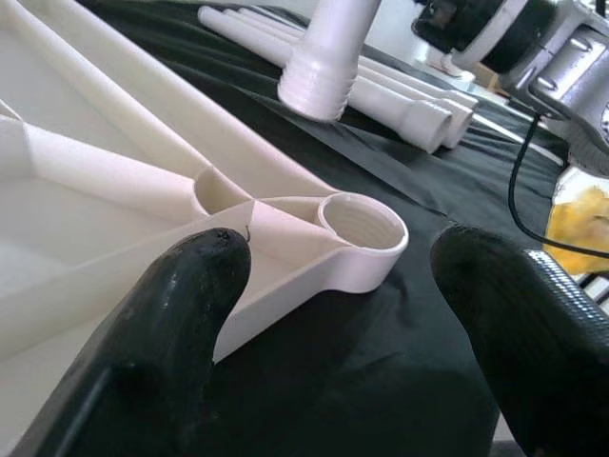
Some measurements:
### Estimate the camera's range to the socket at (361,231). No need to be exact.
Roughly 11 inches.

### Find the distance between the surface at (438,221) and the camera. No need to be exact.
Estimated at 14 inches.

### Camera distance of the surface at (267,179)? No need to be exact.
I'd say 11 inches.

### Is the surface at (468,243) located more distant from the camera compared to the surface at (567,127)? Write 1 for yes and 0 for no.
0

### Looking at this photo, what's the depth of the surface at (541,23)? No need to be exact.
Around 9 inches.

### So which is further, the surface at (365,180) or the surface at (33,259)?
The surface at (365,180) is further.

